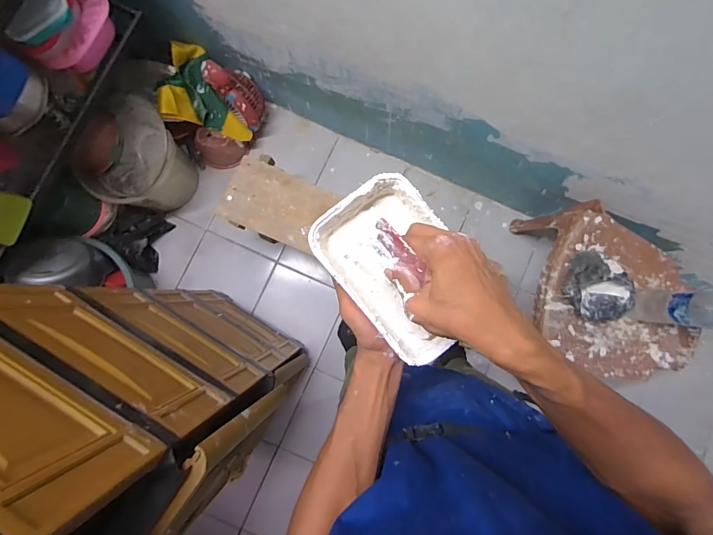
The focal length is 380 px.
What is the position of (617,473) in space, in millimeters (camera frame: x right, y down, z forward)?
(214, 167, 301)

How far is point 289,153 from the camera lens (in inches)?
56.40

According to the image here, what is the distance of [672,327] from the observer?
3.338 feet

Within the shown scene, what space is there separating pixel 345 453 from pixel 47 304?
0.546 meters

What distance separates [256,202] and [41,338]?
0.530m

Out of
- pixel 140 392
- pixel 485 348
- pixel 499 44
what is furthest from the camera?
pixel 499 44

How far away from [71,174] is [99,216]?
0.533 ft

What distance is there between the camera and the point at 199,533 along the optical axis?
1286 mm

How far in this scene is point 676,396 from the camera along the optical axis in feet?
4.543

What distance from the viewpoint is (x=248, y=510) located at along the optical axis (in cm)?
137.8

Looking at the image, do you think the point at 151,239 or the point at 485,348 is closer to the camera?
the point at 485,348

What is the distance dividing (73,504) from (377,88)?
100.4 cm

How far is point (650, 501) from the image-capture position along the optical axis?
297 millimetres

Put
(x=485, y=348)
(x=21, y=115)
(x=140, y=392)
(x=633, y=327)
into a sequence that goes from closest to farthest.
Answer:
(x=485, y=348)
(x=140, y=392)
(x=21, y=115)
(x=633, y=327)

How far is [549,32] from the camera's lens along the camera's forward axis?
0.608m

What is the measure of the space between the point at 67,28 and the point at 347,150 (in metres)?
0.830

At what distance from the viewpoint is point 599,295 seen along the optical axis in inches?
38.36

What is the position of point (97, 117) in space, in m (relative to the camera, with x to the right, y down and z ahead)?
(-0.687, -0.405, 1.051)

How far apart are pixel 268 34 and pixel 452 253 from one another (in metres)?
0.986

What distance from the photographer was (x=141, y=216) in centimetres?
130.5

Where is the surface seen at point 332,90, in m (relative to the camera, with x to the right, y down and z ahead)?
(-0.069, -0.549, 1.148)

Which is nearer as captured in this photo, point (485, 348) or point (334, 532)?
point (485, 348)
